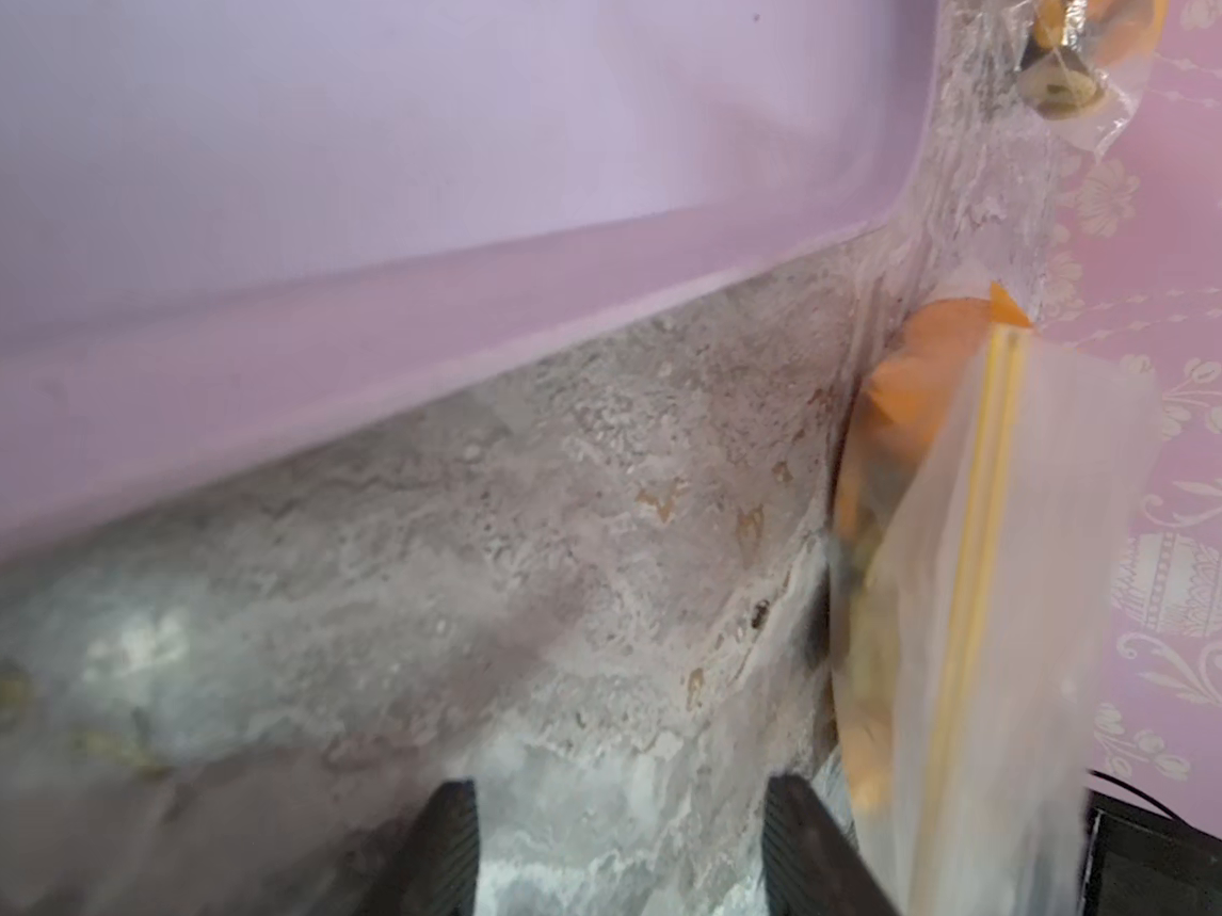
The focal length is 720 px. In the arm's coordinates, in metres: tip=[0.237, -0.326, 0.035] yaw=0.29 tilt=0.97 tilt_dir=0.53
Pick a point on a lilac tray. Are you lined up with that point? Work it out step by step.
Lilac tray: pixel (160, 115)
Where the gripper would land if lowered vertically: (508, 743)
Offset right in the picture ≈ -0.037 m
Offset up in the picture ≈ 0.080 m
Picture right, in the arm's axes = (cos(yaw), sin(yaw)) = (cos(0.29), sin(0.29)) = (0.958, 0.286)
Picture up, in the arm's axes = (-sin(yaw), cos(yaw)) = (-0.286, 0.958)
Move = offset right × picture right + offset up × picture up = -0.037 × (0.958, 0.286) + 0.080 × (-0.286, 0.958) = (-0.058, 0.066) m
New position = tip + move = (0.237, -0.326) + (-0.058, 0.066) = (0.179, -0.260) m
Distance to move = √((-0.058)² + 0.066²) = 0.088 m
Lined up (within 0.02 m)? 0.088 ≥ 0.02, so no
